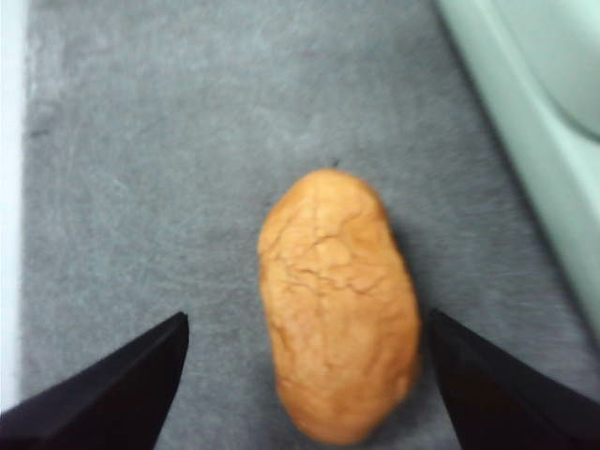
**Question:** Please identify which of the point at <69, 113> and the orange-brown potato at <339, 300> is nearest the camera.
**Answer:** The orange-brown potato at <339, 300>.

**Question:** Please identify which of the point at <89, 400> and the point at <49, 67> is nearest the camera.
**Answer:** The point at <89, 400>.

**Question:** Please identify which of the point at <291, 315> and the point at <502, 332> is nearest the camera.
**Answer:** The point at <291, 315>.

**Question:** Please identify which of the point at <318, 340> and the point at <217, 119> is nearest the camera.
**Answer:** The point at <318, 340>.

